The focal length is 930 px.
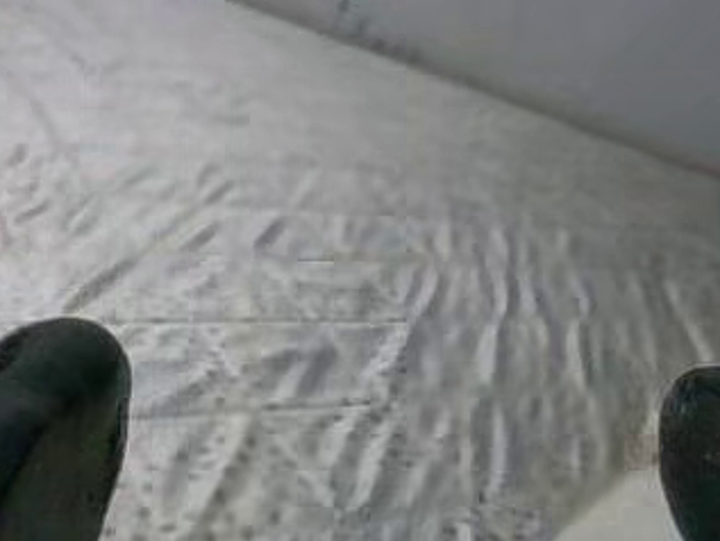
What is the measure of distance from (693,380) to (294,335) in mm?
562

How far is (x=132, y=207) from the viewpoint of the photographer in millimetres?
751

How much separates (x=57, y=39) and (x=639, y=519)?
2.940 feet

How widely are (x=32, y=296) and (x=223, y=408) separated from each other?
152mm

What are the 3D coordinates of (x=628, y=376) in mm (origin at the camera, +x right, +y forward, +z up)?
(222, 764, -88)

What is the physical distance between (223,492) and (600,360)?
400mm

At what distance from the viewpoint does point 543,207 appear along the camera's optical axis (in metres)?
1.08

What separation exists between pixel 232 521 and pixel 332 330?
0.754 ft

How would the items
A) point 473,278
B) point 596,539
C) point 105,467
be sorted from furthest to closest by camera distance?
point 473,278, point 596,539, point 105,467

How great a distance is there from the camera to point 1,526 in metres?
0.06

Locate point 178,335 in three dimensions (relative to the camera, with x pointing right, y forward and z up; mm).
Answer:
(-121, 609, -43)

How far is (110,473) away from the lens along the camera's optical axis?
9.8 cm

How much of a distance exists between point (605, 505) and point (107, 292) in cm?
35.9

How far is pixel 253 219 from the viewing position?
2.642 feet

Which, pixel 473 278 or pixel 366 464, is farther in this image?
pixel 473 278

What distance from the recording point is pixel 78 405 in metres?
0.08

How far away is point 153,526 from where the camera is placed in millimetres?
449

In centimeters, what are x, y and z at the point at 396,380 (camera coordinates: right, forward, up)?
(2.5, 64.3, -7.8)

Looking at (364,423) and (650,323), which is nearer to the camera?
(364,423)

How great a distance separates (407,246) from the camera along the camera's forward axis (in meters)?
0.86

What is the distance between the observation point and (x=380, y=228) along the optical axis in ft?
2.87

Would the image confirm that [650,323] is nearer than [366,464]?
No

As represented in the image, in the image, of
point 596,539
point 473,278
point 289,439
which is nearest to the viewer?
point 596,539
